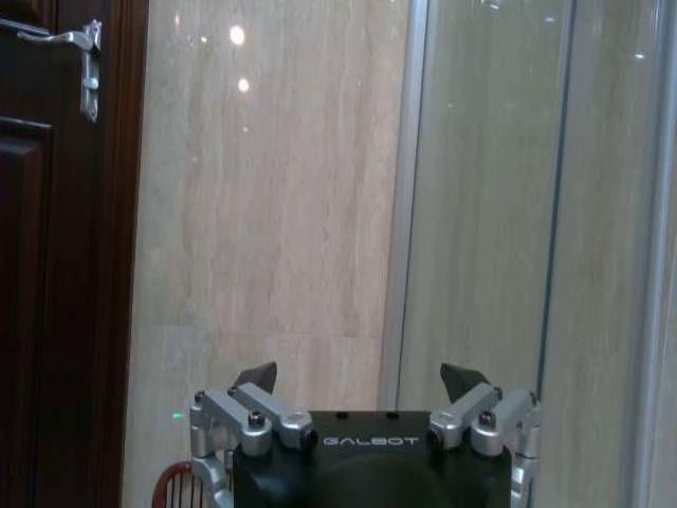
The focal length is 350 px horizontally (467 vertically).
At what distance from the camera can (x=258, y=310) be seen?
2.210 ft

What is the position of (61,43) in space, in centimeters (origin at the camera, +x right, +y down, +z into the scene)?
(-55.4, -31.6, 65.4)

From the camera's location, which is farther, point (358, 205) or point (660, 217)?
point (358, 205)

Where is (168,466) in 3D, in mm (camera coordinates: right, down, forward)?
(-340, 289, 645)

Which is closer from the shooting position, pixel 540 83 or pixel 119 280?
pixel 540 83

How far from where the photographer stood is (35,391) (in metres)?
0.68

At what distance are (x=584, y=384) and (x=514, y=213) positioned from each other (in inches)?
6.43

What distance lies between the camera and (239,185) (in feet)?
2.16

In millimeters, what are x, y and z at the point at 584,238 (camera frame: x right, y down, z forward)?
(237, -18, 347)

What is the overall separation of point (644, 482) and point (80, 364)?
89.2 centimetres

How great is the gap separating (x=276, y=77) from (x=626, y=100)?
549mm

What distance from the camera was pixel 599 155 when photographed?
1.119ft

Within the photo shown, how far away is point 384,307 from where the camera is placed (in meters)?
0.72

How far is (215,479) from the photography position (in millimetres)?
143

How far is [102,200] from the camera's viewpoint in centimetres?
59.5

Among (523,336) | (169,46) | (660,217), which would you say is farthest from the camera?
(169,46)

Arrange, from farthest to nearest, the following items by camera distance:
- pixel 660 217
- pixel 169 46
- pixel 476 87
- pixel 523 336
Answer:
pixel 169 46 > pixel 476 87 > pixel 523 336 > pixel 660 217

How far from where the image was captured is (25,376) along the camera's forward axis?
2.214ft

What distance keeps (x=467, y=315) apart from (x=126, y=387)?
60.0 cm

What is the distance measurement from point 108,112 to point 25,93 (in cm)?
21.8

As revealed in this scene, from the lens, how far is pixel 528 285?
0.40m

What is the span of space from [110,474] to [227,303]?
0.31 m

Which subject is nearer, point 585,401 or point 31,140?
point 585,401
